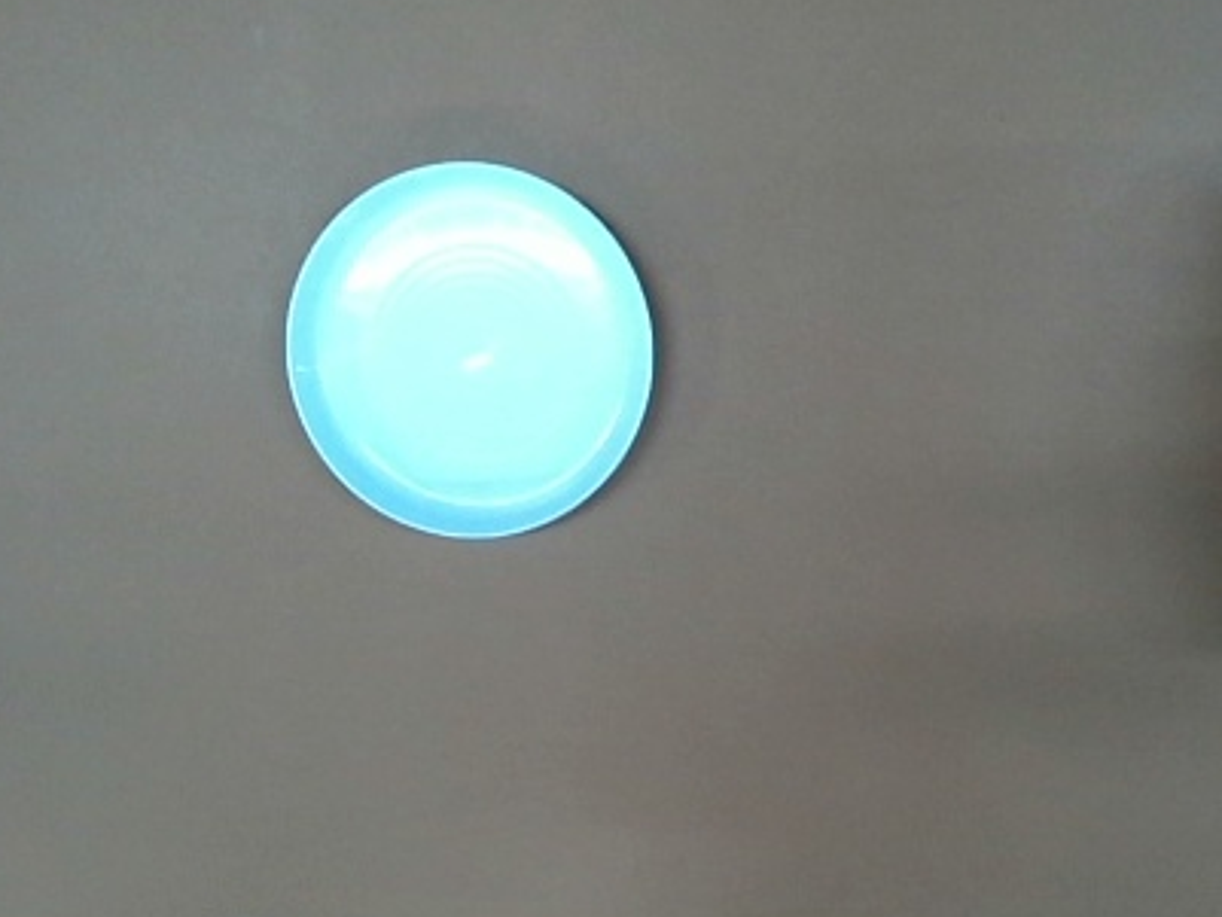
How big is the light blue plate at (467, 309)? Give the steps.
Real size: about 18.7 cm
Edges: (469, 162), (469, 537)
Apparent size = 537 - 162 = 375 px
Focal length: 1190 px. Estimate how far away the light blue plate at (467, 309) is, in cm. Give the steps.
Depth = focal length * real size / apparent size = 1190 * 18.7 / 375 = 59.3 cm
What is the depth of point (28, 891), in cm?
67.4
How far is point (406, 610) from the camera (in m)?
0.633
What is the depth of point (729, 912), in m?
0.655
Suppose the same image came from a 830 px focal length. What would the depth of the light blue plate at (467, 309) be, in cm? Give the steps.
Depth = focal length * real size / apparent size = 830 * 18.7 / 375 = 41.4 cm
